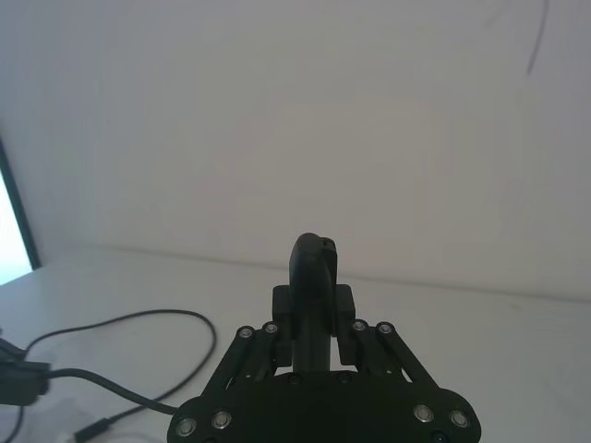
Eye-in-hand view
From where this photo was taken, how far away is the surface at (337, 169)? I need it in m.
0.55 m
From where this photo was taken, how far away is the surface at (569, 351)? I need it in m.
0.41 m
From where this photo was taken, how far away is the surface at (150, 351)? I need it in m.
0.45 m
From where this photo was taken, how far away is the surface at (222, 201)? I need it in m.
0.64 m
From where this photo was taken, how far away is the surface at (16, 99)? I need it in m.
0.71 m
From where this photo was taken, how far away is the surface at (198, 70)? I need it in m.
0.57 m
